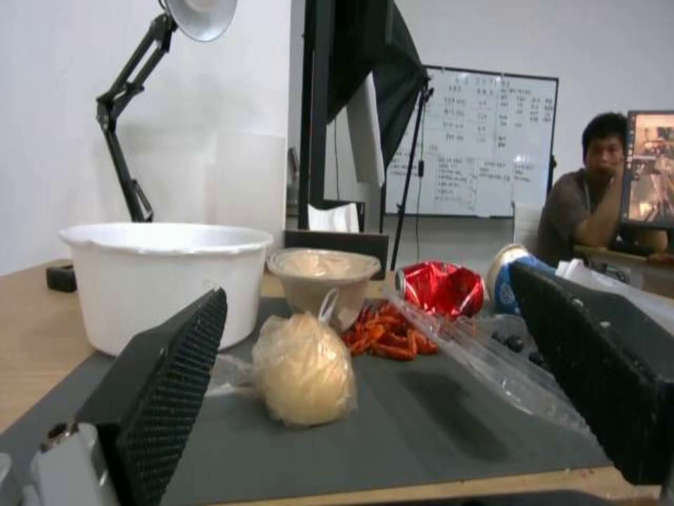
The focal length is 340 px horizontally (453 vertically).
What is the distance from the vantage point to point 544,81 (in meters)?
2.73

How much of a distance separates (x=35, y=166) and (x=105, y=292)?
0.58 m

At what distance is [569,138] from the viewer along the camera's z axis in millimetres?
2848

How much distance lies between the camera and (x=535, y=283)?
0.10 meters

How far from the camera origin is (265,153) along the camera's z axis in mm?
716

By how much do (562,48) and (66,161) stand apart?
10.954 feet

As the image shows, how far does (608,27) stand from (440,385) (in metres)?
3.57

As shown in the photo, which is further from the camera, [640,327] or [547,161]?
[547,161]

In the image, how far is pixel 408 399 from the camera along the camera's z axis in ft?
0.99

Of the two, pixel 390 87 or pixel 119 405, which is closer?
pixel 119 405

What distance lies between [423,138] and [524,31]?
41.31 inches

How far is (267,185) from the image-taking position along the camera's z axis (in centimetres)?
73.0

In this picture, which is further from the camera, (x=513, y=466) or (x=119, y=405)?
(x=513, y=466)

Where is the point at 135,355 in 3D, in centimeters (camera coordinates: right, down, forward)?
(-4.7, 1.7, 7.9)

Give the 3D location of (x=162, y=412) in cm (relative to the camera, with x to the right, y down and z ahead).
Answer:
(-4.0, 2.6, 7.6)

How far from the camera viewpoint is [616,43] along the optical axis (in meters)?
2.79

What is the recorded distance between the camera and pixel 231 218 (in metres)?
0.73

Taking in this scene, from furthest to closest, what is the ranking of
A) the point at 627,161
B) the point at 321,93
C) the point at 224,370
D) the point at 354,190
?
the point at 354,190 → the point at 627,161 → the point at 321,93 → the point at 224,370

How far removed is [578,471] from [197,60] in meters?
0.79

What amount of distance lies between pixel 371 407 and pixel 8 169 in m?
0.84

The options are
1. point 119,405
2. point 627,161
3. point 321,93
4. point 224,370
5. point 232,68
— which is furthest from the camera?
point 627,161

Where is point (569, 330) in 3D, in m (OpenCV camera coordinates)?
(0.060, 0.014, 0.088)

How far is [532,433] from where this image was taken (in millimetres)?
263
